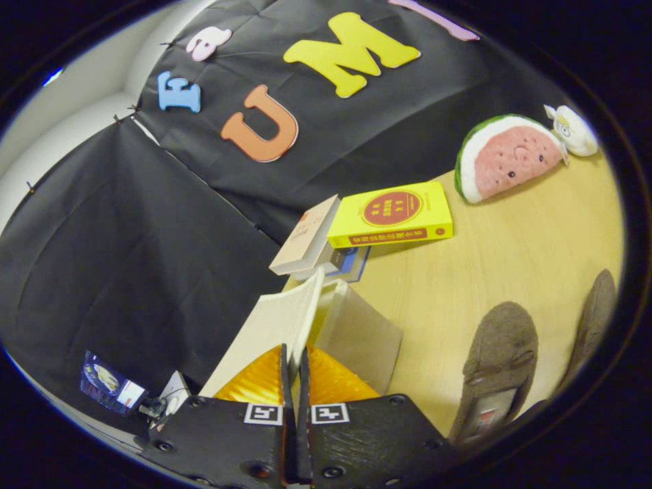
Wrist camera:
How big is the depth gap between the surface at (351, 172) and the wooden table at (472, 271)?
Options: 44.7 cm | 78.9 cm
-> 44.7 cm
Order the surface at (117, 265) and the surface at (363, 250) by distance to the camera: which is closest?
Options: the surface at (117, 265) | the surface at (363, 250)
-> the surface at (363, 250)
Which sits in front relative to the camera, the surface at (399, 343) or the surface at (439, 206)?
Options: the surface at (439, 206) | the surface at (399, 343)
-> the surface at (399, 343)
Say whether the surface at (400, 364) sits closer to the lens than the surface at (135, 327) does.
Options: No | Yes
-> Yes
